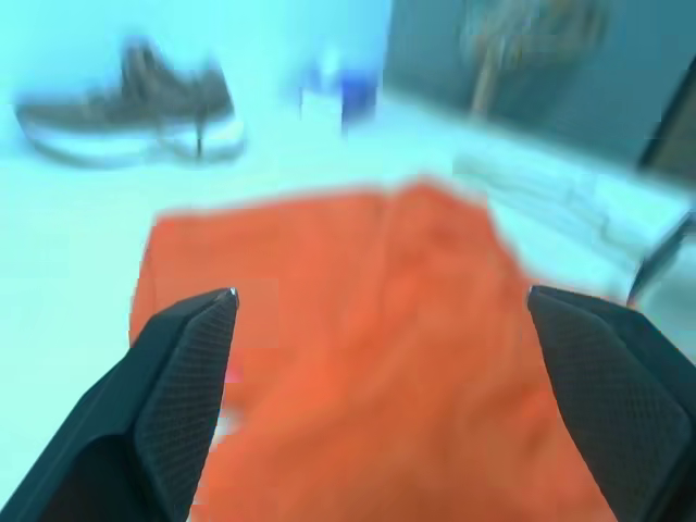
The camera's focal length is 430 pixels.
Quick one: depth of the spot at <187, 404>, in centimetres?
approx. 7.4 centimetres
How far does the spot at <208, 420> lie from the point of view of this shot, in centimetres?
approx. 8.4 centimetres
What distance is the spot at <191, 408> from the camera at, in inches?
approx. 3.0 inches
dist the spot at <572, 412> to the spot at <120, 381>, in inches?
approx. 3.3 inches
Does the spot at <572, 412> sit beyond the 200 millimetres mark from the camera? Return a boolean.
false
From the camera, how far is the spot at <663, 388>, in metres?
approx. 0.061 metres
